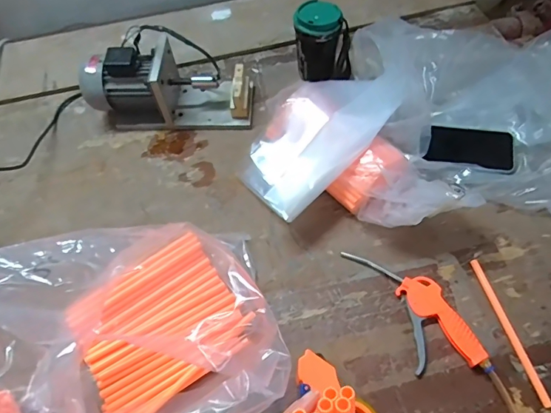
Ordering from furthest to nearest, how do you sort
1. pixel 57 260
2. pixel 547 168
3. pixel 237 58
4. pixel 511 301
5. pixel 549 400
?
pixel 237 58 → pixel 547 168 → pixel 511 301 → pixel 549 400 → pixel 57 260

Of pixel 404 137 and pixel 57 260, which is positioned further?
pixel 404 137

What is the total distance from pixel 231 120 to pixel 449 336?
509 mm

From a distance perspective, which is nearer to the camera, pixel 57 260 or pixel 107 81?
pixel 57 260

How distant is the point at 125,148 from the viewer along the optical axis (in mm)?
768

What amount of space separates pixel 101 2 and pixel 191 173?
63.1 centimetres

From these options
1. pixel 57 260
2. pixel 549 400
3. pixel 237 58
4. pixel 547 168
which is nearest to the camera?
pixel 57 260

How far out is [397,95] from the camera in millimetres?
686

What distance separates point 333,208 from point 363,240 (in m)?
0.075

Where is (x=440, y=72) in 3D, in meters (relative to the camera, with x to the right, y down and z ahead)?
(0.295, -0.240, 0.754)

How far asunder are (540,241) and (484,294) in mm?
131

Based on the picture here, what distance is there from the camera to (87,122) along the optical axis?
0.808 m

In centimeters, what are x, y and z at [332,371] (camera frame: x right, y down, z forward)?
(6.9, 19.9, 50.9)

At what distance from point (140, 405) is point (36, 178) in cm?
44.4

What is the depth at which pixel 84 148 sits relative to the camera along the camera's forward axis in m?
0.778

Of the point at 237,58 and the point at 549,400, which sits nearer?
the point at 549,400

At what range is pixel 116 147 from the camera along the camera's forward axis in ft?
2.530

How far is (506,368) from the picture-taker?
553 millimetres

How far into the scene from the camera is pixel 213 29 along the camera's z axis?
91.6 centimetres

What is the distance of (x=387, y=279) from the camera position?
0.627 metres

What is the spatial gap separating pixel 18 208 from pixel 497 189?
79.8 centimetres

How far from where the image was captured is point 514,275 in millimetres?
621

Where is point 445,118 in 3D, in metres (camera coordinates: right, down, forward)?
(0.304, -0.156, 0.752)
